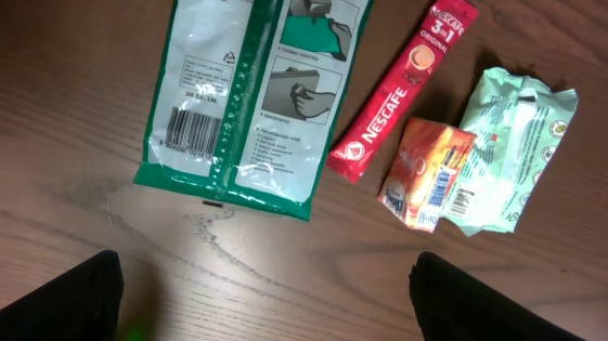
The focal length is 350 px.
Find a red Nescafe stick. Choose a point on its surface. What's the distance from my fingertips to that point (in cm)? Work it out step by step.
Where the fingertips would meet: pixel (260, 271), depth ~ 9.5 cm
Red Nescafe stick: pixel (452, 14), depth ~ 25.2 cm
Forward = object depth - fingertip depth = 25.2 - 9.5 = 15.7 cm
Right of the fingertips ~ 13.7 cm
Down from the fingertips ~ -12.9 cm
Total distance = sqrt(forward**2 + right**2 + down**2) = sqrt(15.7**2 + 13.7**2 + (-12.9)**2) = 24.5 cm
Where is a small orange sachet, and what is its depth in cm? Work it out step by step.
Location: (436, 146)
Edges: (405, 222), (443, 125)
Apparent size = sqrt((443 - 405)**2 + (222 - 125)**2) = 104 px
True size ~ 7.1 cm
Distance = focal length * true size / apparent size = 350 * 7.1 / 104 = 23.9 cm
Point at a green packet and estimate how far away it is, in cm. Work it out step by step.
Location: (517, 117)
Edges: (464, 231), (535, 79)
Apparent size = sqrt((535 - 464)**2 + (231 - 79)**2) = 168 px
True size ~ 12.9 cm
Distance = focal length * true size / apparent size = 350 * 12.9 / 168 = 26.9 cm
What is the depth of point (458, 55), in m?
0.27
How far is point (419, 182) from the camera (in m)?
0.24
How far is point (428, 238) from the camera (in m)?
0.30
